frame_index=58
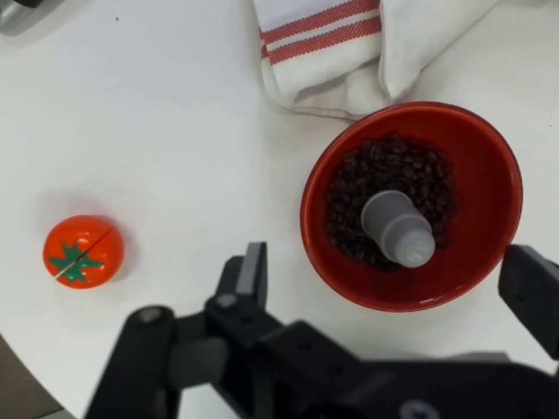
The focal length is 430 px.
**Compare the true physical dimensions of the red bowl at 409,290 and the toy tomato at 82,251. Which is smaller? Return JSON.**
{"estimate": "toy tomato"}

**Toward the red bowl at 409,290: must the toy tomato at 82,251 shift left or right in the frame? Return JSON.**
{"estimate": "right"}

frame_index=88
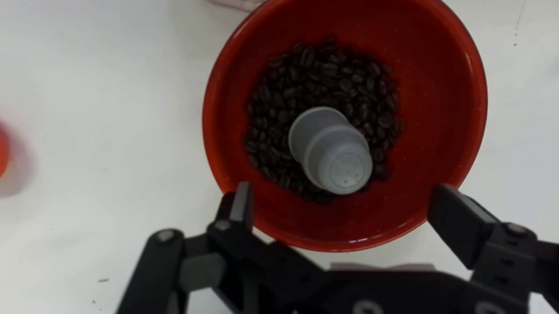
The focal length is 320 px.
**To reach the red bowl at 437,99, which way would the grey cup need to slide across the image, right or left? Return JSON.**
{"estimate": "right"}

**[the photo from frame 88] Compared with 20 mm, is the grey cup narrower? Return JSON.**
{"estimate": false}

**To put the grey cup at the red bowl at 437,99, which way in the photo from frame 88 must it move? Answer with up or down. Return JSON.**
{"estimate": "up"}

